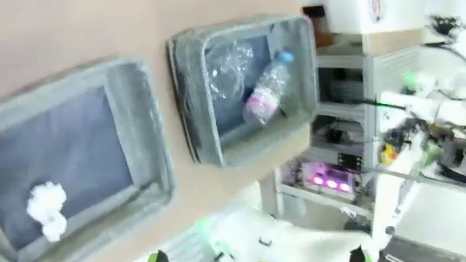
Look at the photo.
How far is the bottle at column 262, row 105 from me, looking through this camera?
1) 51 inches
2) 24 inches
2)
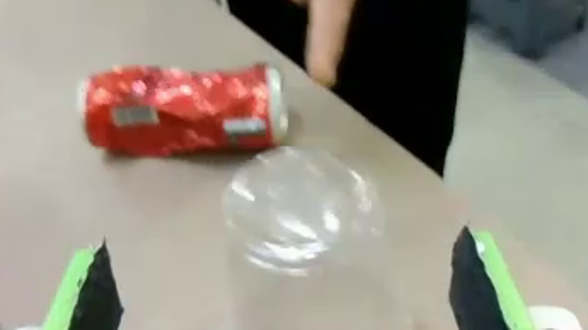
How far is the crushed red can at column 140, row 111 from me, looking through this camera?
1) 32 inches
2) 15 inches
3) 145 inches
4) 68 inches
2)
